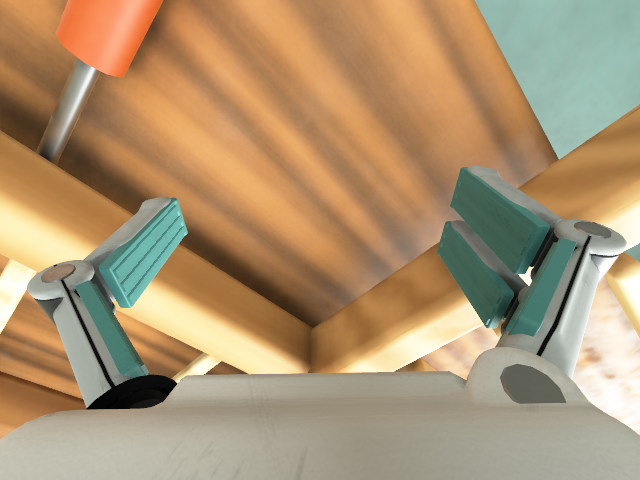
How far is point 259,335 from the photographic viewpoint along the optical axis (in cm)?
18.5

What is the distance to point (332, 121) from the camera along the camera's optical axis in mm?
170

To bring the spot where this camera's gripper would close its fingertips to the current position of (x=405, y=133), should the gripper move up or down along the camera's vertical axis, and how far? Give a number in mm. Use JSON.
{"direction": "up", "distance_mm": 54}

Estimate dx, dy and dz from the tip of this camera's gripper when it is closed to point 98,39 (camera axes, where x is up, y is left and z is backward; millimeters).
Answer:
(76, 95, 5)

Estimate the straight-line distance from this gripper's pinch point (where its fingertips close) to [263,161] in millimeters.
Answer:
74

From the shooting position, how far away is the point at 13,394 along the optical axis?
257mm

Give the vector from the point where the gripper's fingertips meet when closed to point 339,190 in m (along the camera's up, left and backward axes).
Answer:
(0.022, -0.015, -0.065)

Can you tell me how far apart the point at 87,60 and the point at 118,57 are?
0.012 metres

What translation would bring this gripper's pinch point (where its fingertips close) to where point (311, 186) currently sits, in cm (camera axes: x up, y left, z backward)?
(2.4, 0.4, -6.3)

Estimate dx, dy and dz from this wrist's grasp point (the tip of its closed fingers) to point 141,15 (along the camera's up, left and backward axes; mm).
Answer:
(87, 77, 4)

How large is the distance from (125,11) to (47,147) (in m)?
0.090

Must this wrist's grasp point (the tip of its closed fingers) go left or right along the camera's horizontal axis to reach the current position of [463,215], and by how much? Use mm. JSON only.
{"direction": "right", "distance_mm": 60}

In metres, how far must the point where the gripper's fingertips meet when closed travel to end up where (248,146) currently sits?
0.079

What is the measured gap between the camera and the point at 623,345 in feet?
0.982

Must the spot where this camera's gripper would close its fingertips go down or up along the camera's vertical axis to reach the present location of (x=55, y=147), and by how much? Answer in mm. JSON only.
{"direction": "up", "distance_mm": 40}

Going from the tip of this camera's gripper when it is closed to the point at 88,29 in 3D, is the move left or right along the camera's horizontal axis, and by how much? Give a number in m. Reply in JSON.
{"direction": "left", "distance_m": 0.098}

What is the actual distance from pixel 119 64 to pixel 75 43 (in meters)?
0.016

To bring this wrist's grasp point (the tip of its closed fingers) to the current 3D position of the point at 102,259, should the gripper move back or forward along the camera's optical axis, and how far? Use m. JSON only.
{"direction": "back", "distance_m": 0.040}

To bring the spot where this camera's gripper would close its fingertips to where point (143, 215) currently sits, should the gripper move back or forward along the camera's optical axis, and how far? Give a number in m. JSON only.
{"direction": "back", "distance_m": 0.021}

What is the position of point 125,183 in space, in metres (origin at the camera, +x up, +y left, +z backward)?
(0.038, 0.129, -0.189)
